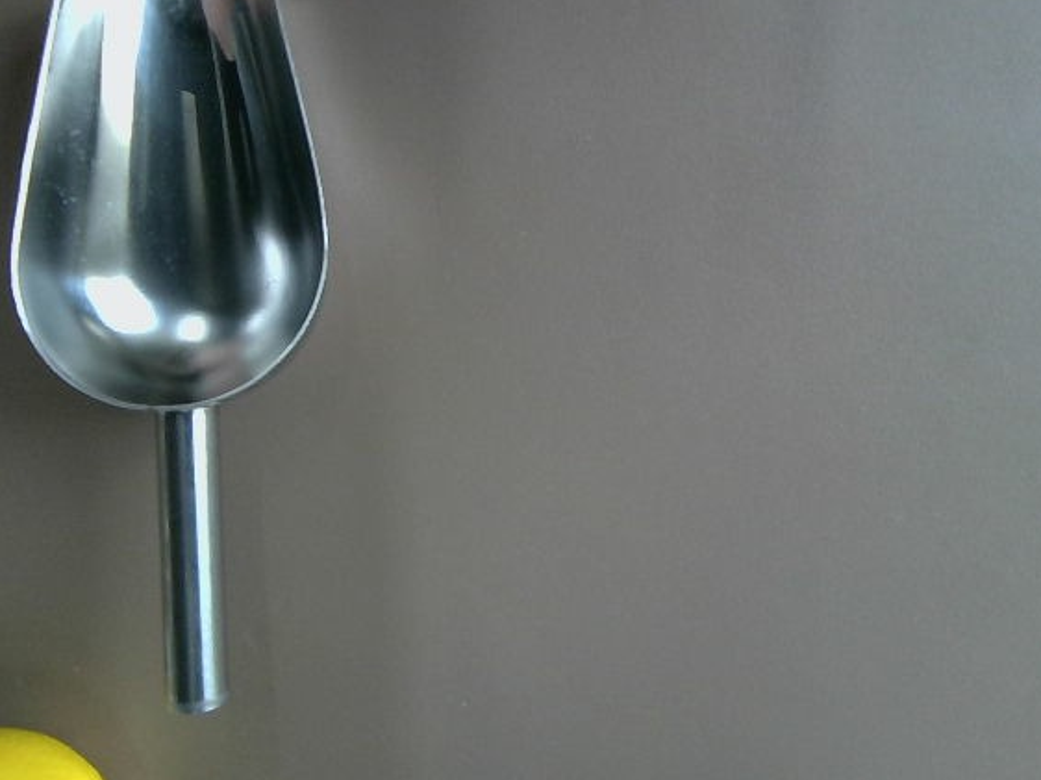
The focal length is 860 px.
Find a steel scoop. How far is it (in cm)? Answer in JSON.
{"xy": [171, 221], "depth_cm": 27.7}
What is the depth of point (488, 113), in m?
0.29
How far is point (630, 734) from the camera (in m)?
0.33
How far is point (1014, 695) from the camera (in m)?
0.33
